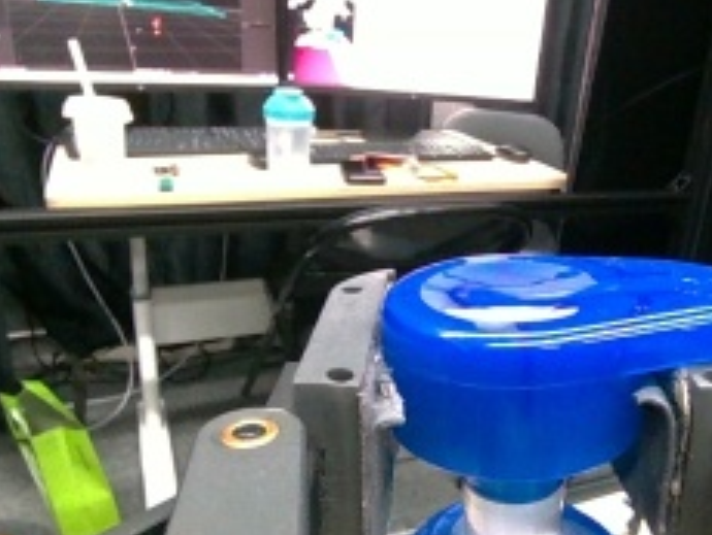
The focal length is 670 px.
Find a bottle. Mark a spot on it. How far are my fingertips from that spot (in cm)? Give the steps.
Where the fingertips would meet: at (496, 338), depth ≈ 11.4 cm
Bottle: at (286, 109), depth ≈ 117.0 cm
Ahead = object depth - fingertip depth = 117.0 - 11.4 = 105.6 cm
Right of the fingertips ≈ -27.7 cm
Down from the fingertips ≈ -33.0 cm
Distance = √(ahead² + right² + down²) = √(105.6² + (-27.7)² + (-33.0)²) = 114.1 cm
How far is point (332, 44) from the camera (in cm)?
149.2
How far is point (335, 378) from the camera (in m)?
0.082
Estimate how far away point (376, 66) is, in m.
1.529
